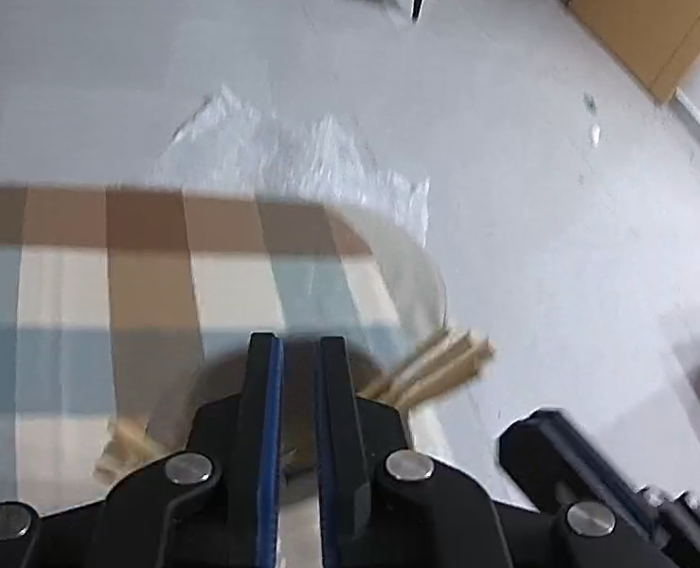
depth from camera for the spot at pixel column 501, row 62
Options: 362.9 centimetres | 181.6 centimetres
181.6 centimetres
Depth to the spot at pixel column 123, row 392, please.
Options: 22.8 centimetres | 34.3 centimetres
34.3 centimetres
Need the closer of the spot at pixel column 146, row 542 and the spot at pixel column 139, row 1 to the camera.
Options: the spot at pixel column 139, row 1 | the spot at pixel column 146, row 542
the spot at pixel column 146, row 542
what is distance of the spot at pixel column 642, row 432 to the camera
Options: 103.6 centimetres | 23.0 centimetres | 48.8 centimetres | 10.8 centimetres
103.6 centimetres
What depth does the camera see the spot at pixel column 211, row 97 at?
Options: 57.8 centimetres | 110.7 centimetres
110.7 centimetres
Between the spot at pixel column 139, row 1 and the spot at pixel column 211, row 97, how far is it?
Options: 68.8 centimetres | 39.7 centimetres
39.7 centimetres
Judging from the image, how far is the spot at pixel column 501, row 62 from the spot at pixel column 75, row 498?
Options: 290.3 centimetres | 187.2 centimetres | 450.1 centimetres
187.2 centimetres
